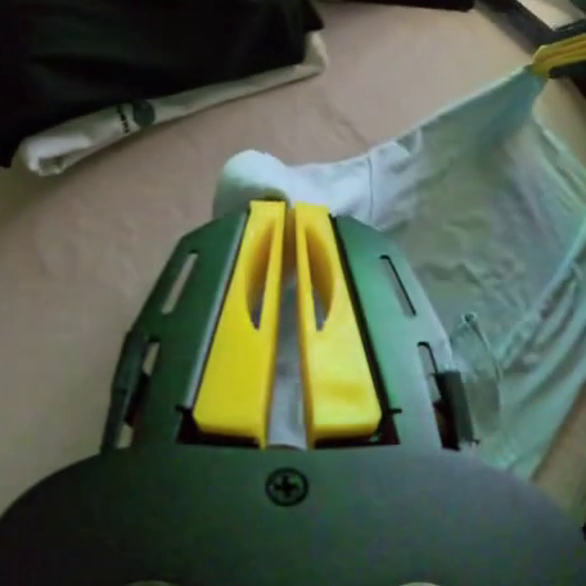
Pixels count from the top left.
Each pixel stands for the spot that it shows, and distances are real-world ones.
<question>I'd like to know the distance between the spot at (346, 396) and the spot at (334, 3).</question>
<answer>roughly 0.511 meters</answer>
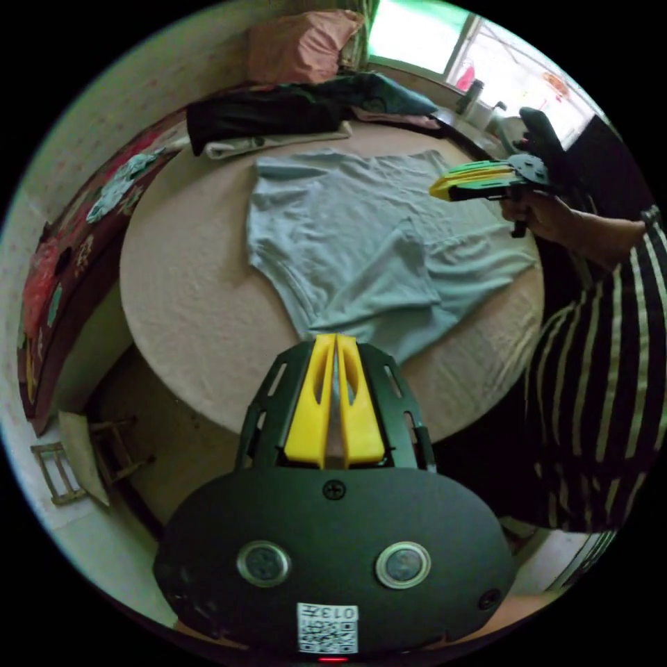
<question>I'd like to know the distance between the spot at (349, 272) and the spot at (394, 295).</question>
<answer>roughly 0.060 meters</answer>
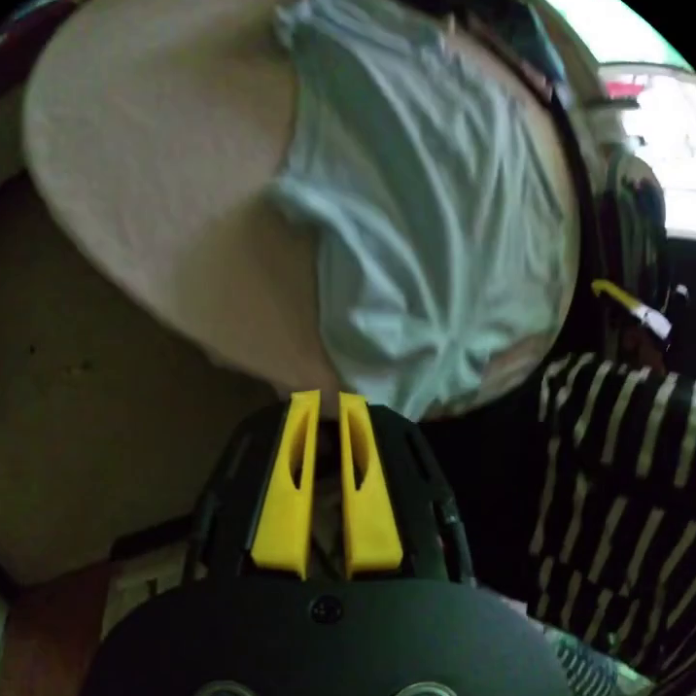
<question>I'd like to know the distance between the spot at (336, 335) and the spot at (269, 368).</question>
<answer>roughly 0.046 meters</answer>
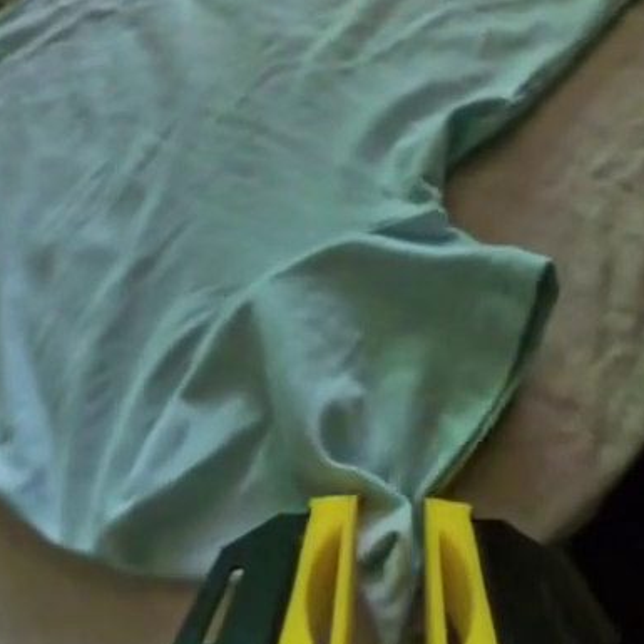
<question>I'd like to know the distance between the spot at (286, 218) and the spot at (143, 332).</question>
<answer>roughly 0.077 meters</answer>
